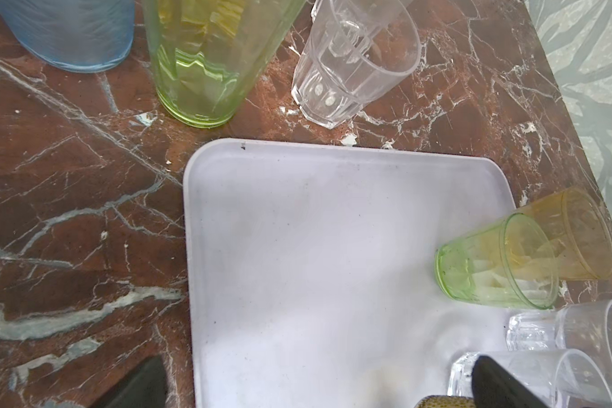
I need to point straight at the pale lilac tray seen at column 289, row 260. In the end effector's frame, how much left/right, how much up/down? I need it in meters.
Left: 0.024 meters, then down: 0.053 meters
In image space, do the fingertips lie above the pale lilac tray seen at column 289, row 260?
No
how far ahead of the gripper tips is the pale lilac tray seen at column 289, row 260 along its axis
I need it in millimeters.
124 millimeters
